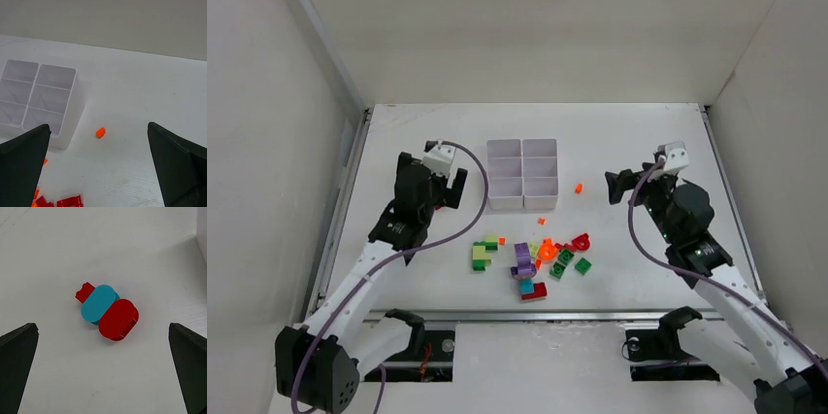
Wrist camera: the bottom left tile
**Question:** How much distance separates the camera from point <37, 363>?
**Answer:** about 378 mm

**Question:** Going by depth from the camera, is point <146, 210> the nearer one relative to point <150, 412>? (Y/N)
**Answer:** N

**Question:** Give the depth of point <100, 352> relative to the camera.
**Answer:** about 347 mm

